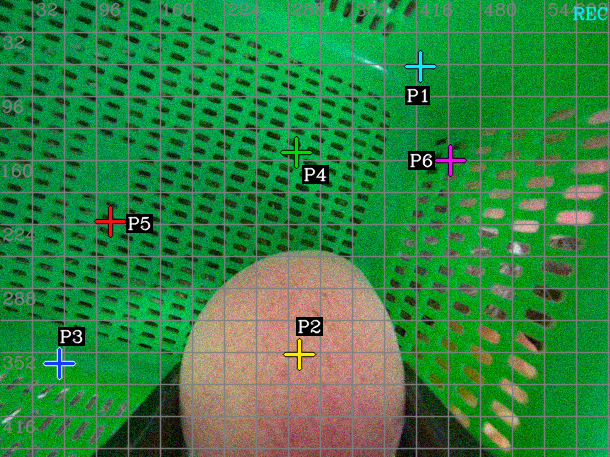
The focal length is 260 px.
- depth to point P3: 0.126 meters
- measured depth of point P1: 0.133 meters
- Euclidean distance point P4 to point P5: 0.105 meters
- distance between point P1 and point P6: 0.048 meters
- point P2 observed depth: 0.065 meters
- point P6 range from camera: 0.128 meters
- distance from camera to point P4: 0.140 meters
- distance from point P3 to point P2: 0.145 meters
